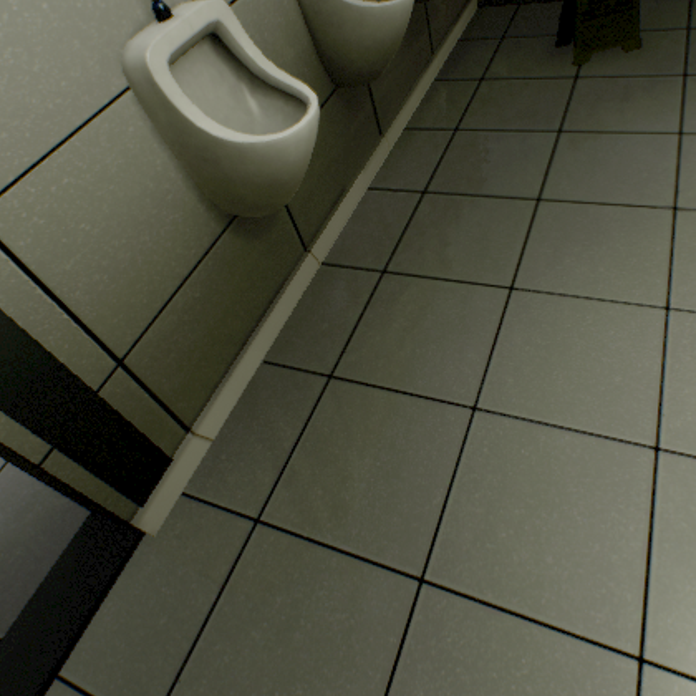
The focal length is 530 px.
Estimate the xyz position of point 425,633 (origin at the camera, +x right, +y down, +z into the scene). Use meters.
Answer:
(0.19, 0.66, 1.30)

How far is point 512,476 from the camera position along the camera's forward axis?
57.0 inches

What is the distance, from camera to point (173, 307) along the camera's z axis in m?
1.56

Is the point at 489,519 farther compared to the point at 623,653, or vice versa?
the point at 489,519

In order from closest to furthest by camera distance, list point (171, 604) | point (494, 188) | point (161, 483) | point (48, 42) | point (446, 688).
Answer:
point (48, 42)
point (446, 688)
point (171, 604)
point (161, 483)
point (494, 188)

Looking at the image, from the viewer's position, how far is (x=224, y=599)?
4.87ft

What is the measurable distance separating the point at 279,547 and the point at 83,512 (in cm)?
68

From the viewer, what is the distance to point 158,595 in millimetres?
1543

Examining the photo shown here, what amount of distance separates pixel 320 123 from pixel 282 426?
116 centimetres

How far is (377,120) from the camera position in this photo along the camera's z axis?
2.42 meters

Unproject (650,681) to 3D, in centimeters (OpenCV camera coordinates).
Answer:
(63, 69, 112)

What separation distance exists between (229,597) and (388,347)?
2.84 ft

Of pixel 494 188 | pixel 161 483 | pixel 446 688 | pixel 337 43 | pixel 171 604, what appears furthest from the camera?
pixel 494 188

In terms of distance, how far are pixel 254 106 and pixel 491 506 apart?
132cm

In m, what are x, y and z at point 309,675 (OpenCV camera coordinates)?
(-0.08, 0.76, 1.32)

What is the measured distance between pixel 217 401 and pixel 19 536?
2.35 ft

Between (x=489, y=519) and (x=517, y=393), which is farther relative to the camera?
(x=517, y=393)

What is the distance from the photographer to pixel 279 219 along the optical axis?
1.91 metres

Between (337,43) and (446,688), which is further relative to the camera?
(337,43)

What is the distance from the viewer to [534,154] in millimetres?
2252

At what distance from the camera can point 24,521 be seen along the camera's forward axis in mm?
1817

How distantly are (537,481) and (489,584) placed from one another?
0.29m

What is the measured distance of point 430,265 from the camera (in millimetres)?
2010
